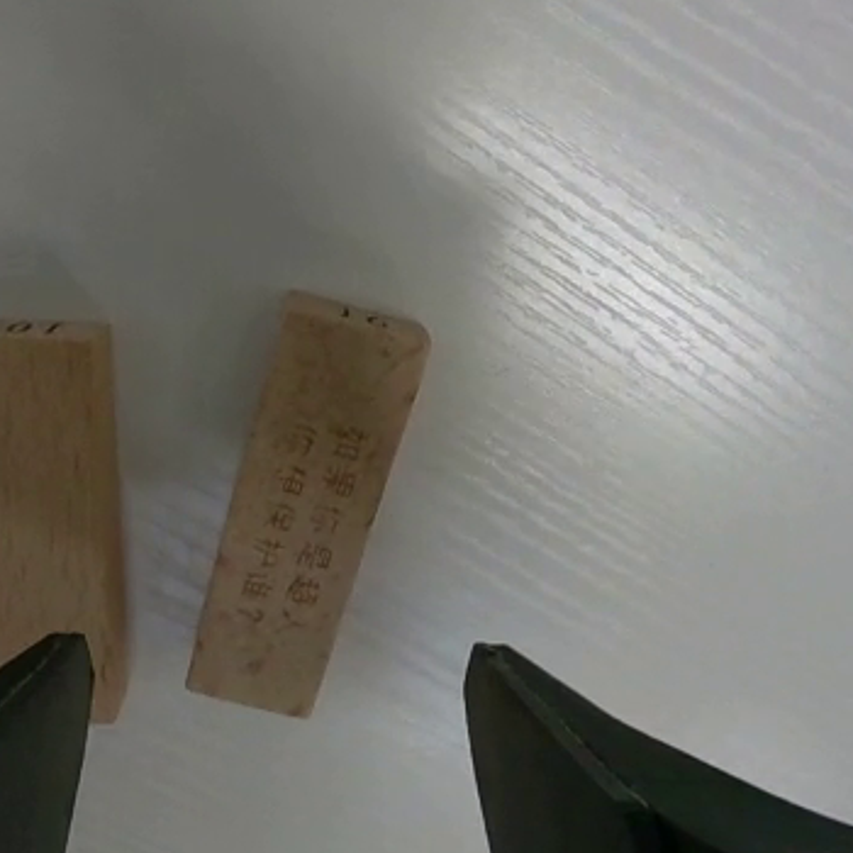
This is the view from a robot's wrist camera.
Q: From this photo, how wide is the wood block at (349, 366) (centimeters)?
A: About 2.4 cm across.
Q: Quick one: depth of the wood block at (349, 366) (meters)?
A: Looks like 0.154 m.
